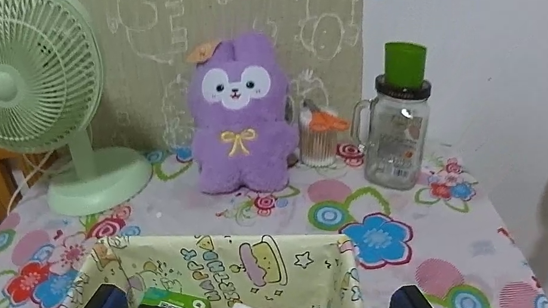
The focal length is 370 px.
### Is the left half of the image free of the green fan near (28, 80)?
no

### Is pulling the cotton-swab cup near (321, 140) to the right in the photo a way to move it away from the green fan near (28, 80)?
yes

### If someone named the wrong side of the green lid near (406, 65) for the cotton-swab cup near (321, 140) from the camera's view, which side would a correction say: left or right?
left

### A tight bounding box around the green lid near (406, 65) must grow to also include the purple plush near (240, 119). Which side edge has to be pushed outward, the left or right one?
left

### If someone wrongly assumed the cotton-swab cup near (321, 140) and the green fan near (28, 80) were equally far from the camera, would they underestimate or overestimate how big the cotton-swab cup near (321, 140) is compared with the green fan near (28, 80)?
underestimate

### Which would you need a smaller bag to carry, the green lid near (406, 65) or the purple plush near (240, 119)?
the green lid

